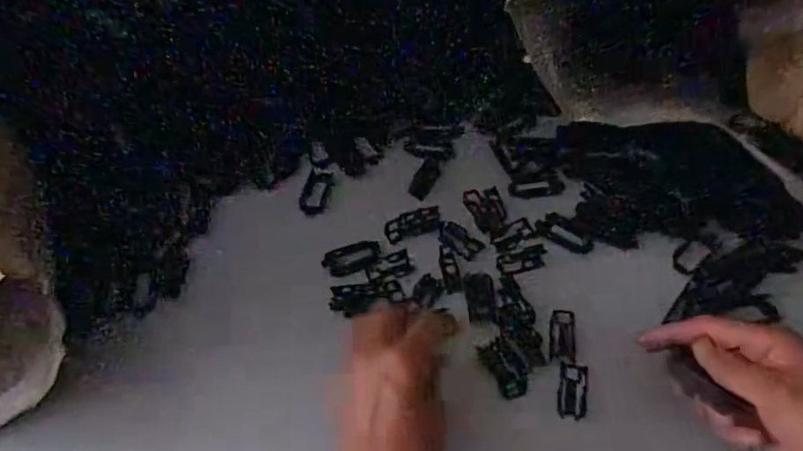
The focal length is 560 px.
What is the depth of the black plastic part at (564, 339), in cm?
41.6
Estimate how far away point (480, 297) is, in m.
0.44
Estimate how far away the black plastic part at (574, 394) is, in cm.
39.5
